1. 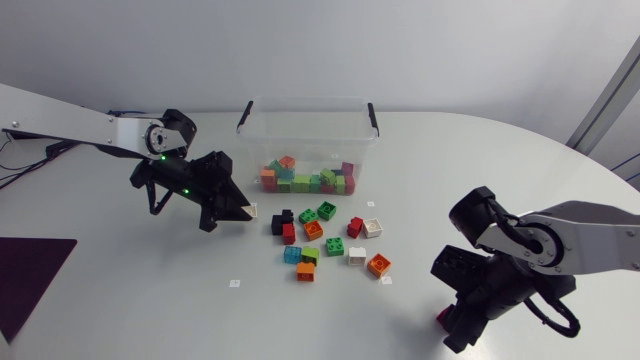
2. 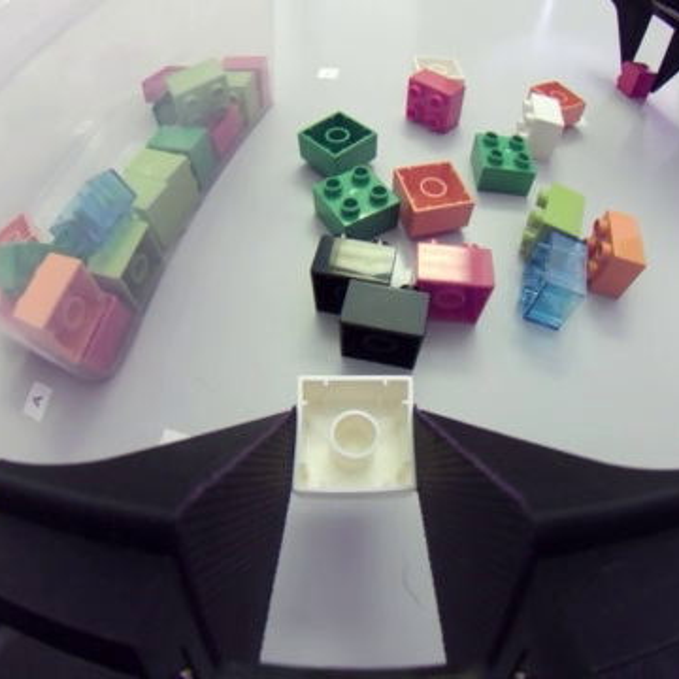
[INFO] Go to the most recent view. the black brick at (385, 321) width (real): 30 mm.
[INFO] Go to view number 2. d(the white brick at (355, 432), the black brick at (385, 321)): 50 mm.
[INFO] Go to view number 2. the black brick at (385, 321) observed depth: 153 mm.
